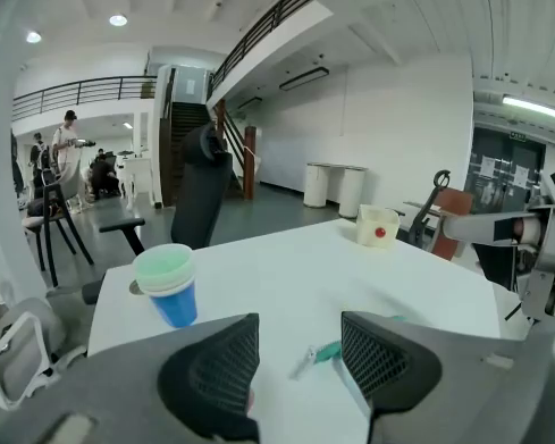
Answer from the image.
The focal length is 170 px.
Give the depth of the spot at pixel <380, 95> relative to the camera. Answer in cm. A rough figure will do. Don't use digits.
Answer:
one hundred ninety-five centimetres
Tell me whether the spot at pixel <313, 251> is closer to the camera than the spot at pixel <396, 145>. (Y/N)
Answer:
Y
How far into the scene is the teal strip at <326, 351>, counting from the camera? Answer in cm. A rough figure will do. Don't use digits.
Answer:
seventeen centimetres
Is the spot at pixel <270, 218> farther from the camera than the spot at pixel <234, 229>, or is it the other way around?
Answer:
the spot at pixel <270, 218>
